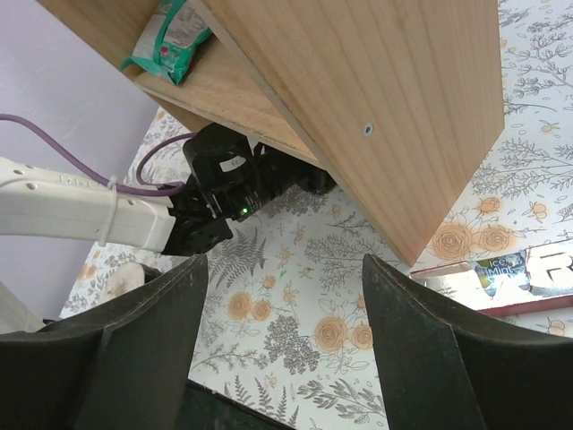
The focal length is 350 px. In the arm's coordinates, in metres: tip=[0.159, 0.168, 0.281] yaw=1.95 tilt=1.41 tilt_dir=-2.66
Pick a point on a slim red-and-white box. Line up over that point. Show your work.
Slim red-and-white box: at (501, 279)
Spot straight below the gripper: (426, 352)
Error right in the image ~ 0.082 m
Error up in the image ~ 0.050 m
Image right, in the arm's axes = (cos(yaw), sin(yaw)) = (cos(1.95), sin(1.95)) = (-0.370, 0.929)
Image up, in the arm's axes = (-sin(yaw), cos(yaw)) = (-0.929, -0.370)
Move = error right * image right + error up * image up = 0.082 * (-0.370, 0.929) + 0.050 * (-0.929, -0.370) = (-0.077, 0.058) m
New position = tip + move = (0.159, 0.168) + (-0.077, 0.058) = (0.082, 0.226) m
Distance to move = sqrt((-0.077)**2 + 0.058**2) = 0.096 m
Lined up before moving (within 0.02 m)? 0.096 >= 0.02, so no
